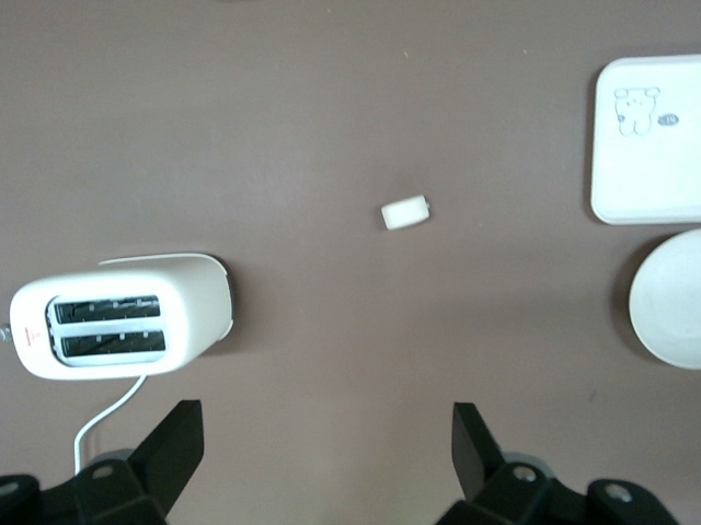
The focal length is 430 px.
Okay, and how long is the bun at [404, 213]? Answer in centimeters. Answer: Around 6.6cm long.
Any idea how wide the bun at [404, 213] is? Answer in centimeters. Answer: It measures about 3.7cm.
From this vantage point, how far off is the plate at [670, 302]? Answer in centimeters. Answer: Somewhere near 61.3cm.
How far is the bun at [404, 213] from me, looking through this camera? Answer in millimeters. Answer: Roughly 579mm.
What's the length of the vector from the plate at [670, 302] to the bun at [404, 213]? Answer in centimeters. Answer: approx 41.3cm
